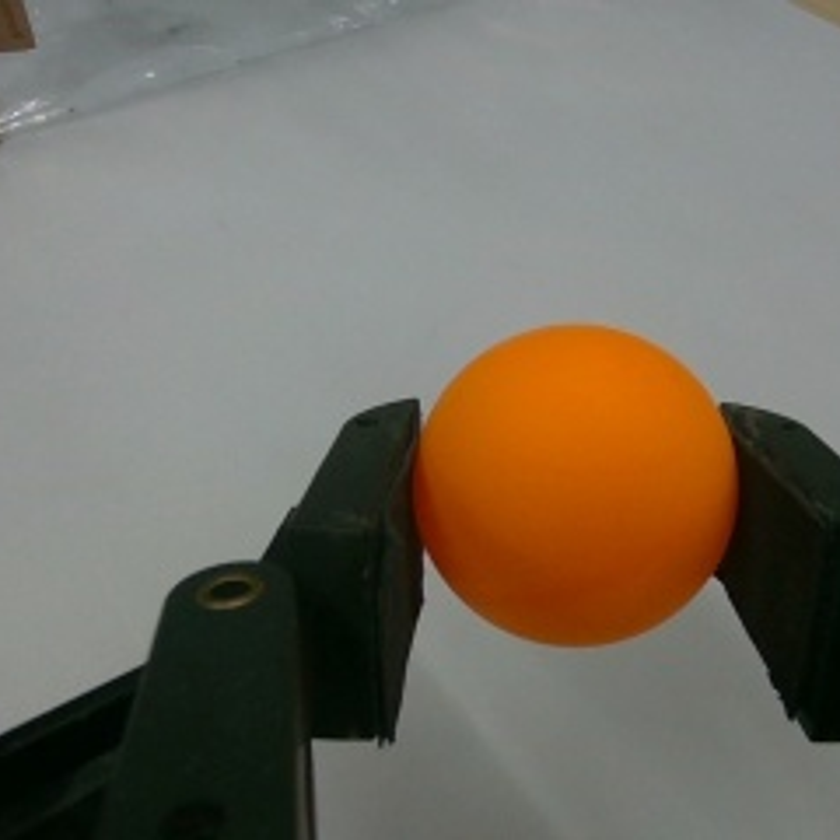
[INFO] grip width for the orange ball located at (575, 481): 3.5 cm.
